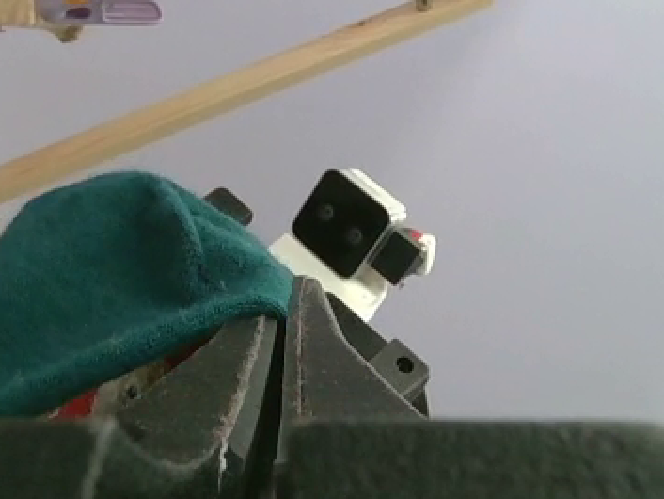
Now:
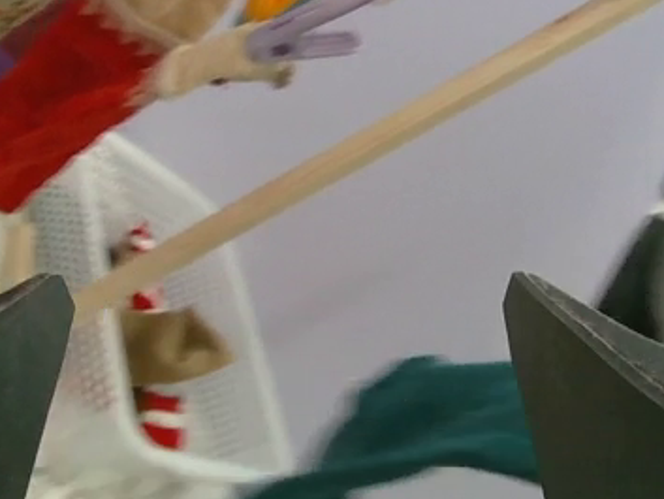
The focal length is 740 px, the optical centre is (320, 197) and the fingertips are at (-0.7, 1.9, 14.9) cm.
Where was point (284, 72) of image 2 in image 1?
[73, 28]
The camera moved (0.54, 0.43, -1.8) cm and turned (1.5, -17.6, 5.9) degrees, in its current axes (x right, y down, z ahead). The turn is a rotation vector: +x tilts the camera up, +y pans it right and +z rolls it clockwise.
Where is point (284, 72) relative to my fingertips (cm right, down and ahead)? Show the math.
Match in image 1: (73, 28)
Lens distortion: small, but there's too little parallax to triangulate reliably
Depth by eye ≈ 39.7 cm
Right of the camera = (x - centre x) · depth / focal length = (284 - 320) · 39.7 / 740 = -1.9 cm
Down from the camera = (y - centre y) · depth / focal length = (72 - 197) · 39.7 / 740 = -6.7 cm
Offset = (right, down, depth) - fingertips = (-1.9, -6.7, 39.7) - (-0.7, 1.9, 14.9) = (-1.2, -8.6, 24.8) cm
Would the fingertips close on that exact spot? no
